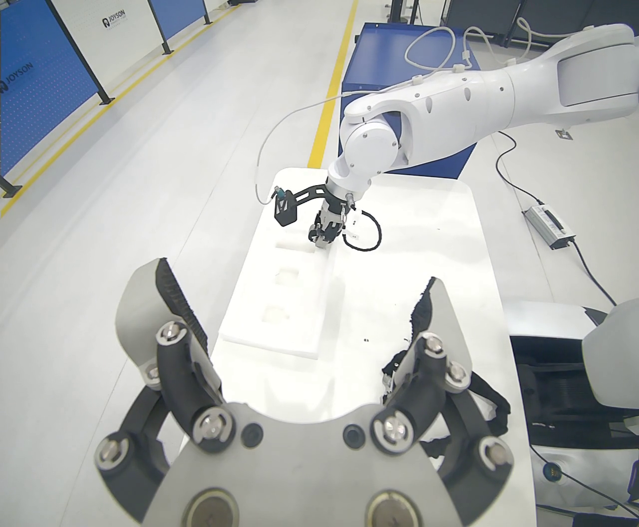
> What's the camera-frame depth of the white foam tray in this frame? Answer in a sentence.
The range from the camera to the white foam tray is 50.8 centimeters.
